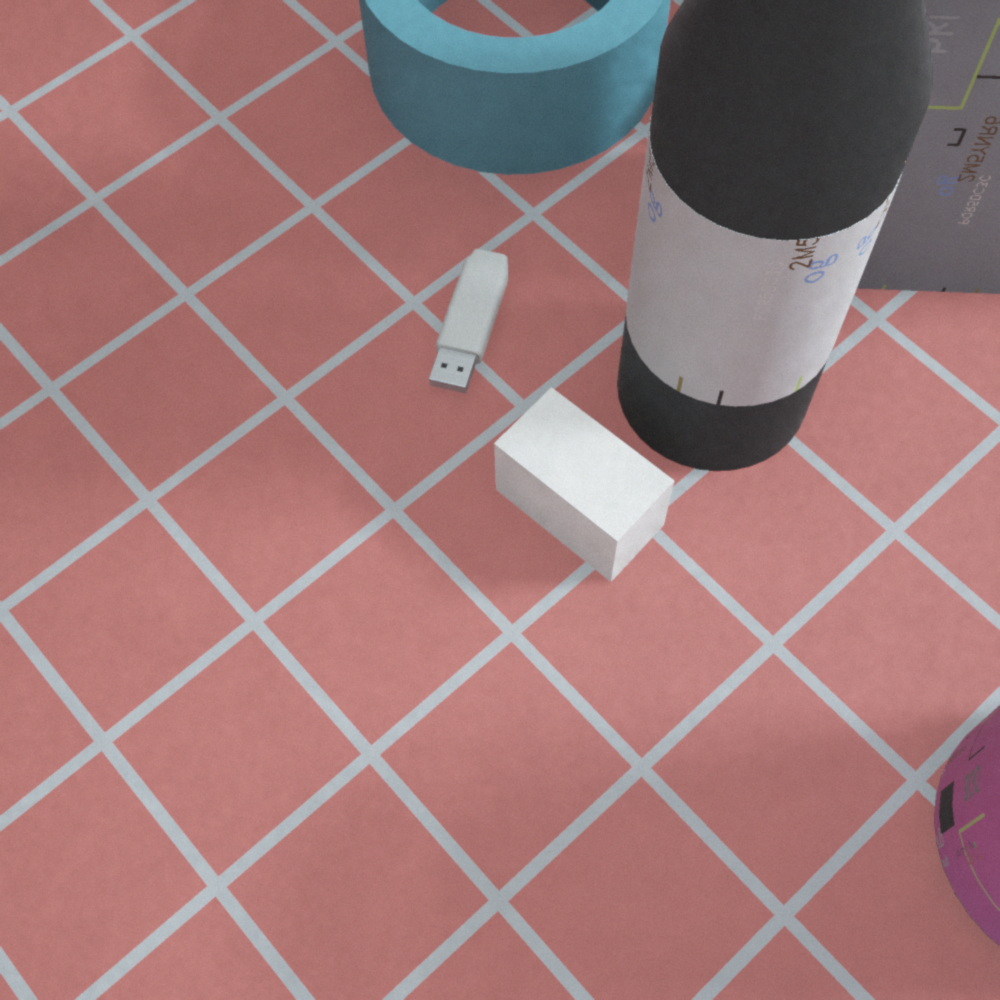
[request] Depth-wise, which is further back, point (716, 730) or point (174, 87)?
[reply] Point (174, 87), I'd say.
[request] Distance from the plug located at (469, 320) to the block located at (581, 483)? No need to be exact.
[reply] Best guess: 3in.
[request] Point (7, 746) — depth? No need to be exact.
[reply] 14in, roughly.
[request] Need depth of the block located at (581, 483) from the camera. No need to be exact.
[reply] 14in or so.
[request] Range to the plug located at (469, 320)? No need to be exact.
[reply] It's 16in away.
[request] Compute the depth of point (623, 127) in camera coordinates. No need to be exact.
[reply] 18in from the camera.
